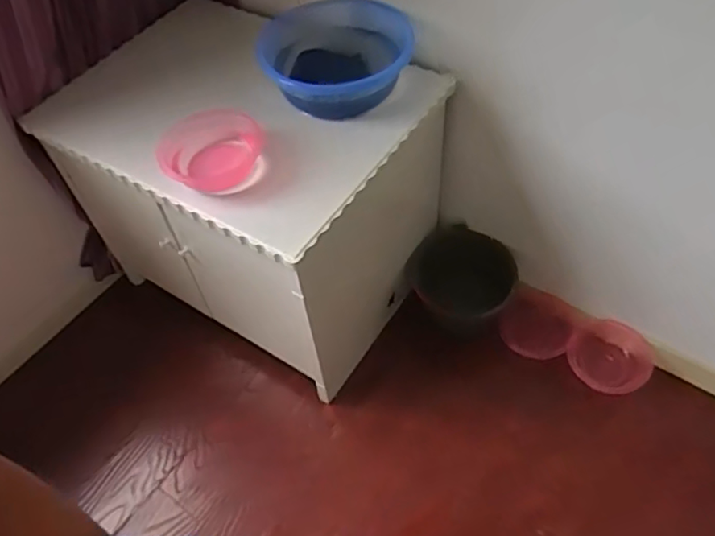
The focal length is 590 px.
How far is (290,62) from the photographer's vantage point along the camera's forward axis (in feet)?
4.501

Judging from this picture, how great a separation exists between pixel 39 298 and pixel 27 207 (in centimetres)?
34.0

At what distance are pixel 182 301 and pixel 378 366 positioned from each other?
62.0 centimetres

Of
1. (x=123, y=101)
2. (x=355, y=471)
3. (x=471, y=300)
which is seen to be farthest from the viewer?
(x=471, y=300)

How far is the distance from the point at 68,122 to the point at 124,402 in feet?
2.565

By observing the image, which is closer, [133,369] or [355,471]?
[355,471]

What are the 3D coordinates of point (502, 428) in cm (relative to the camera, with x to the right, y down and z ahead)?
(37.0, 41.2, 150.7)

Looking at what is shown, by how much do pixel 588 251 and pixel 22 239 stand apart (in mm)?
1558

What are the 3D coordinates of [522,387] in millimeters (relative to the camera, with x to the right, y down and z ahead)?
(438, 319, 1567)

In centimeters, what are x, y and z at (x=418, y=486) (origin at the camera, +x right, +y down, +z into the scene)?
(14.8, 53.5, 143.5)

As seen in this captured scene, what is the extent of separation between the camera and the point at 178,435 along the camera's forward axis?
5.227 feet

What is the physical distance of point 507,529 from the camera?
4.500 feet

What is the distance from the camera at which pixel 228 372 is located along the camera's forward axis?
1.684 m

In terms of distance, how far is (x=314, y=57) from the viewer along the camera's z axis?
1.371 m

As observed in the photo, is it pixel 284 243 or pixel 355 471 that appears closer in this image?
pixel 284 243

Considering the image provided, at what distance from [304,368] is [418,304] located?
37.0 cm

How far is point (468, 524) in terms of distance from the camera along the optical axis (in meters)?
1.379

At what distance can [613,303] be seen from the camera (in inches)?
64.25

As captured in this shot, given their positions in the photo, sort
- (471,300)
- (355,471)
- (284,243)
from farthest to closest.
1. (471,300)
2. (355,471)
3. (284,243)

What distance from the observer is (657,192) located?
1.549 meters

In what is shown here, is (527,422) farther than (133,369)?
No

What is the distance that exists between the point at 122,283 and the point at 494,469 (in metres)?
1.245

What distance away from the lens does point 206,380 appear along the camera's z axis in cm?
167.1
